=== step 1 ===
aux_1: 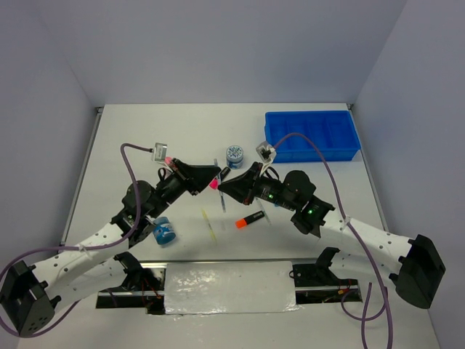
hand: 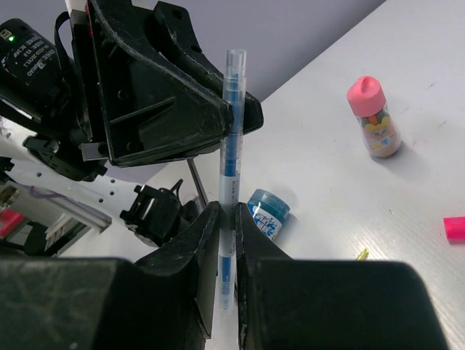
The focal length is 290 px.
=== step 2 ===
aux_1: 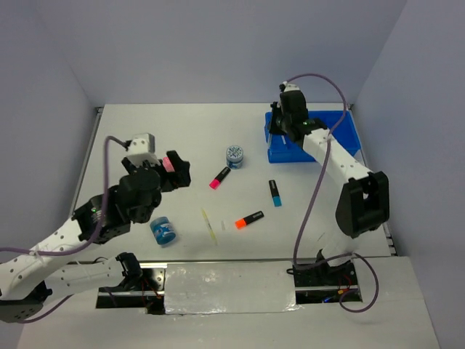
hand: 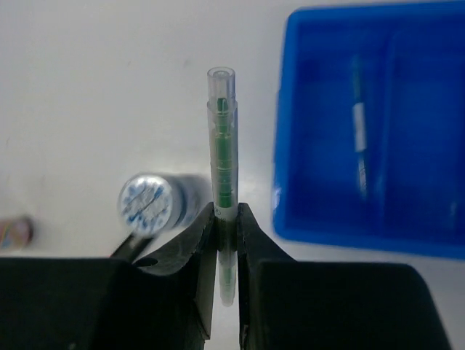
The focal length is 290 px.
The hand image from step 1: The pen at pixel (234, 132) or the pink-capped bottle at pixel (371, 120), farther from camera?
The pink-capped bottle

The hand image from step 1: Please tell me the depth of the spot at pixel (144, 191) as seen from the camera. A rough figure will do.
Approximately 456mm

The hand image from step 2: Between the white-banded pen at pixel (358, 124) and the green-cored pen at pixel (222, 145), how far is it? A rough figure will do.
Approximately 250mm

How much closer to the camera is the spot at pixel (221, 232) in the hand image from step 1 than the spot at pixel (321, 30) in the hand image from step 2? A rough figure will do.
118mm

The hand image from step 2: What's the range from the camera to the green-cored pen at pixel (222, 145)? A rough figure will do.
Approximately 96mm

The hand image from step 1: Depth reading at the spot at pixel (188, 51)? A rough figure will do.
Approximately 167mm

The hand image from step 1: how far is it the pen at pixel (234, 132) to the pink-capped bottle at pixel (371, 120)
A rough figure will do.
Approximately 309mm

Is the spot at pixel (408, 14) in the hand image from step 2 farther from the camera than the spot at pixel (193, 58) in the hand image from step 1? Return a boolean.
True

